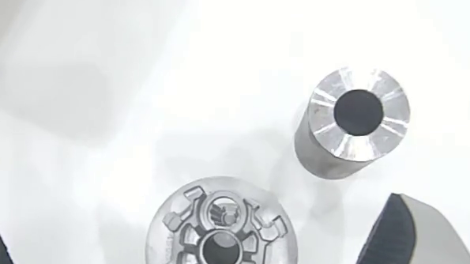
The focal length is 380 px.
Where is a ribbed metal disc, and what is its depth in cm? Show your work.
Location: (220, 260)
Endpoints: (145, 252), (297, 252)
Apparent size = 297 - 145 = 152 px
Actual size ≈ 5.8 cm
Depth = focal length · actual size / apparent size = 380 · 5.8 / 152 = 14.5 cm
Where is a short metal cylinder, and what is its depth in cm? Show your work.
Location: (359, 122)
Endpoints: (324, 78), (371, 161)
Apparent size = √((371 - 324)² + (161 - 78)²) = 95 px
Actual size ≈ 3.7 cm
Depth = focal length · actual size / apparent size = 380 · 3.7 / 95 = 14.8 cm
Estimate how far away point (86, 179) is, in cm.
21.1
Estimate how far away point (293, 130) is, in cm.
19.4
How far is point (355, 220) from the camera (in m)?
0.19
